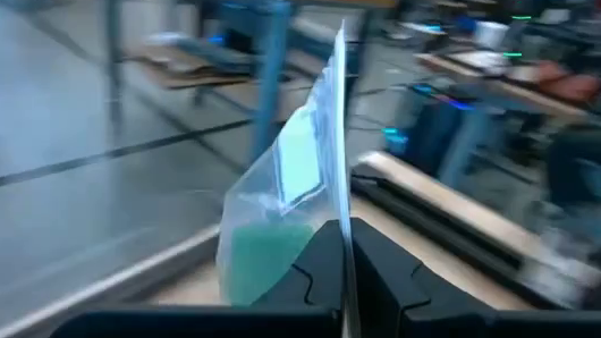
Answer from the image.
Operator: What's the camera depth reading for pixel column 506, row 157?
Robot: 2.87 m.
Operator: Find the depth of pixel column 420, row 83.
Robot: 2.35 m.
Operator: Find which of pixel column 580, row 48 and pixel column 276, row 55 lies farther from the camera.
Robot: Pixel column 580, row 48.
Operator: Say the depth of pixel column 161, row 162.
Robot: 2.16 m.
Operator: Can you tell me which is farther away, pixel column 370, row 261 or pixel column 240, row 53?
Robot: Pixel column 240, row 53.
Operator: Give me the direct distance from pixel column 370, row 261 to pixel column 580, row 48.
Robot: 2.42 m.
